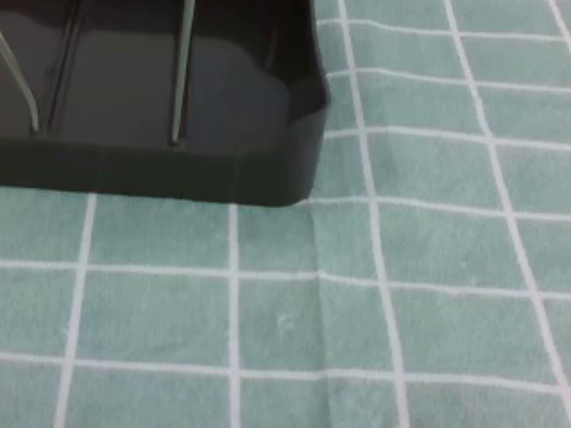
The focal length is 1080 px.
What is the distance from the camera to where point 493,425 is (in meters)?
0.314

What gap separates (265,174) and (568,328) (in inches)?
4.24

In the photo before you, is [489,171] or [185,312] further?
[489,171]

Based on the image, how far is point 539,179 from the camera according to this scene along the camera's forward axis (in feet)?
1.317

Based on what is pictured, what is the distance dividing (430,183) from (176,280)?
10.5 centimetres

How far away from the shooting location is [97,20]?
45.1 centimetres

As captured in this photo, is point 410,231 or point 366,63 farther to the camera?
point 366,63

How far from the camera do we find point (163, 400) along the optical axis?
304 mm

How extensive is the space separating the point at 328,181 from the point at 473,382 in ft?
0.310

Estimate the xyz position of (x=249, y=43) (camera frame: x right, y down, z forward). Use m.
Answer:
(-0.015, -0.070, 0.448)

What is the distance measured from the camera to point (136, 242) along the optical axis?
1.149ft

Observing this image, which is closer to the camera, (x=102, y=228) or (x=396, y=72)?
(x=102, y=228)

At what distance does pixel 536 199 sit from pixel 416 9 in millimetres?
123

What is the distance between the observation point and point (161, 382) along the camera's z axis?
1.013 feet

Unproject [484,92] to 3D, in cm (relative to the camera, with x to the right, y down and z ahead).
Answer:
(7.8, -4.8, 43.8)

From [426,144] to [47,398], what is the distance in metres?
0.179

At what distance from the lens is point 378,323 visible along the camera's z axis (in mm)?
338

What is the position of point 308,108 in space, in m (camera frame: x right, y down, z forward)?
(0.008, -0.039, 0.400)

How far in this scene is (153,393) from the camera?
0.305 m

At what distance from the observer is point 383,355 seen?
328 mm

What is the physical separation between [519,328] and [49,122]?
0.183 m
